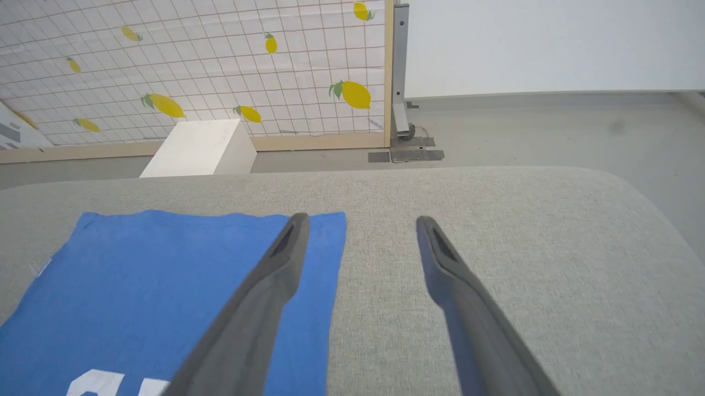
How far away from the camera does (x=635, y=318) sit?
9.11 inches

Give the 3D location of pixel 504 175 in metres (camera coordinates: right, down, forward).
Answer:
(0.200, -0.028, 0.353)

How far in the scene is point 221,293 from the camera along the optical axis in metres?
0.260

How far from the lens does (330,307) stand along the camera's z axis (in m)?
0.250

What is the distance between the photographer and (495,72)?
0.831 m

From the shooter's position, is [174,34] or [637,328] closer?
[637,328]

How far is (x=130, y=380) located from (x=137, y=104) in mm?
841

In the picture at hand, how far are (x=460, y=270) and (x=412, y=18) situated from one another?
0.835 metres

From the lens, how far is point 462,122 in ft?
2.907

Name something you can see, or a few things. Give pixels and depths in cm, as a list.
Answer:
- white block (198, 148): 74.7 cm
- lemon-patterned grid panel (193, 66): 68.9 cm

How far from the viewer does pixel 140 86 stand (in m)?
0.740

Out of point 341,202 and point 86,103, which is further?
point 86,103

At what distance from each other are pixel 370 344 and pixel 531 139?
2.758 feet

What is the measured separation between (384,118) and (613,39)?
69.0cm

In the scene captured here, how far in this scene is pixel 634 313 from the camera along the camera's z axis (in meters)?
0.234

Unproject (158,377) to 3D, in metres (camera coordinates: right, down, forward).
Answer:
(-0.161, 0.152, 0.221)

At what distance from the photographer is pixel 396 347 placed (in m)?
0.228

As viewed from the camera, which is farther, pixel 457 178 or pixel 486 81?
pixel 486 81
